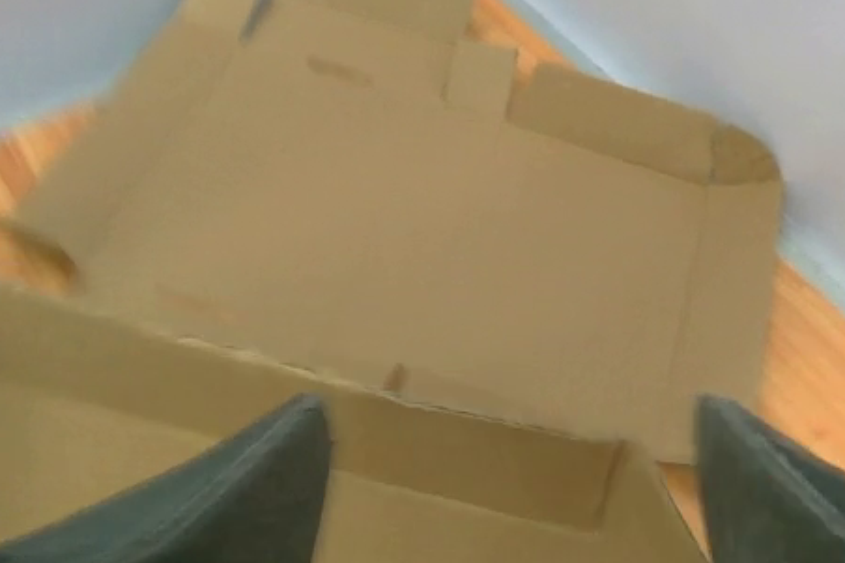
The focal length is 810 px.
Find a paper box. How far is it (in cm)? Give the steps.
Location: (361, 208)
Opposite edges: (114, 91), (771, 275)
Apparent size = sqrt((771 - 114)^2 + (275 - 91)^2) = 682 px
Real size: about 52.9 cm
Distance = focal length * real size / apparent size = 810 * 52.9 / 682 = 62.8 cm
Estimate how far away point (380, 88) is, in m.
0.684
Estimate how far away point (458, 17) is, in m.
0.709
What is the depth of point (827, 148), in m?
0.609
